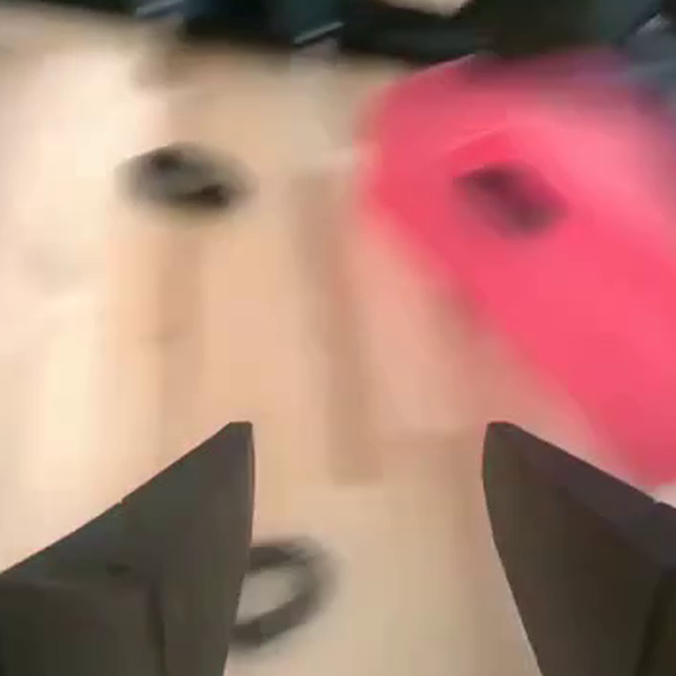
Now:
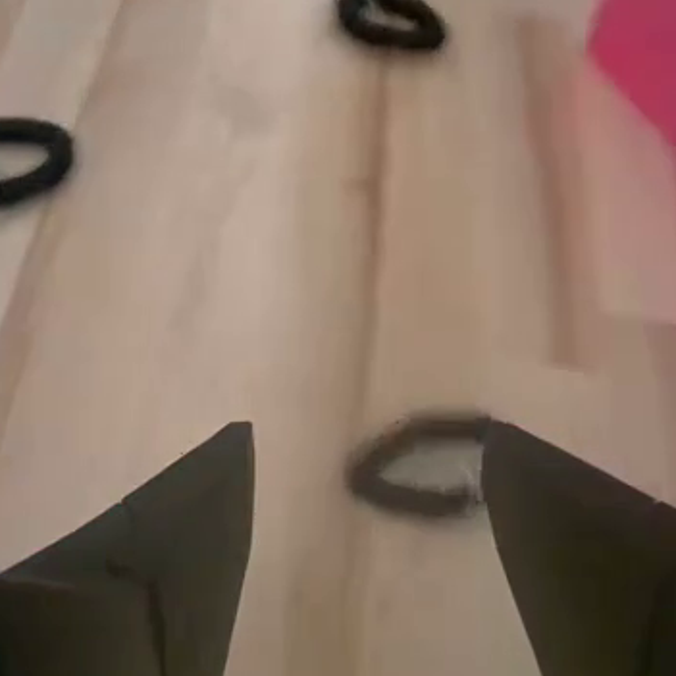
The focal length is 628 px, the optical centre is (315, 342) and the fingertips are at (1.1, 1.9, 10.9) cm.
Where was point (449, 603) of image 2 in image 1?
out of view
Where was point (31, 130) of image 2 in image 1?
out of view
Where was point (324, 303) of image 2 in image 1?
[138, 453]
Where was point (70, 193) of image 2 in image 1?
out of view
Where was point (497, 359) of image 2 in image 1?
[291, 487]
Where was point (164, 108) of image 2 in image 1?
out of view
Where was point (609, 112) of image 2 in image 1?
[386, 257]
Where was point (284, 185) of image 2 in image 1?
[93, 341]
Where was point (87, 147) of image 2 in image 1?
out of view
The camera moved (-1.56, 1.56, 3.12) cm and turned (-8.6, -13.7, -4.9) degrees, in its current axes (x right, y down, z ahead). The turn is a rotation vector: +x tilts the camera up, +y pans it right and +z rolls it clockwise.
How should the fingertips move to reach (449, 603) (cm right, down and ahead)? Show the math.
In image 1: out of view, so can't triangulate
Depth ≈ 20.2 cm
Right of the camera = (x − centre x) × depth / focal length = (449 − 315) × 20.2 / 628 = 4.3 cm
Down from the camera = (y − centre y) × depth / focal length = (603 − 342) × 20.2 / 628 = 8.4 cm
Offset = (right, down, depth) − fingertips = (4.3, 8.4, 20.2) − (1.1, 1.9, 10.9) = (3.2, 6.5, 9.3) cm
Would closing now pinch that exact spot? no
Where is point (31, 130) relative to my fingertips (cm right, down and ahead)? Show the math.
In image 1: out of view, so can't triangulate
Depth ≈ 26.5 cm
Right of the camera ≈ -12.1 cm
Down from the camera ≈ -9.1 cm
Offset = (right, down, depth) − fingertips = (-12.1, -9.1, 26.5) − (1.1, 1.9, 10.9) = (-13.2, -11.0, 15.6) cm
Would closing now pinch that exact spot? no
